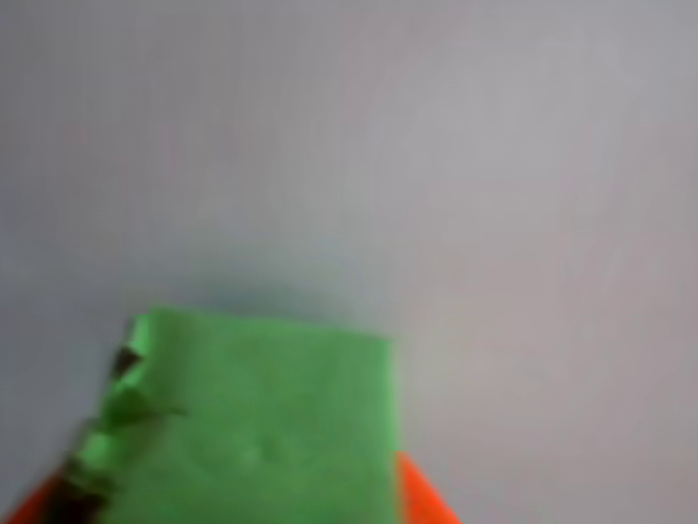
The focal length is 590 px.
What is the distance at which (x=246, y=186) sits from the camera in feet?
0.23

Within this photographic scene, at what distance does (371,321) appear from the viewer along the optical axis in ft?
0.25

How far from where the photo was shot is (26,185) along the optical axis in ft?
0.23

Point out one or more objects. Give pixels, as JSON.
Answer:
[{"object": "green block", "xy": [246, 451]}]

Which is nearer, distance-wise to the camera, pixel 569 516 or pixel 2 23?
pixel 2 23

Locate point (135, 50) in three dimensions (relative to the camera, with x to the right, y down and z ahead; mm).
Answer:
(-24, -23, 64)

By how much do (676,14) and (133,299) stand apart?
0.07 m

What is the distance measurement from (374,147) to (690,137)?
0.04 m

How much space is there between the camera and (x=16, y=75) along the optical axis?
65mm

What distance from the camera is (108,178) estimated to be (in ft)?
0.23

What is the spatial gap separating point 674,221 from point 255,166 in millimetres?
50

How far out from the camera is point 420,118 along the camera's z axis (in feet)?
0.22

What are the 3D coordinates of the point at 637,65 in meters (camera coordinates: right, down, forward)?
(0.031, -0.021, 0.064)

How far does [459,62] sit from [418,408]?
0.148 feet

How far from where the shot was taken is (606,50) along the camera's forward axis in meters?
0.06

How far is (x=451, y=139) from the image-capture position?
0.07m
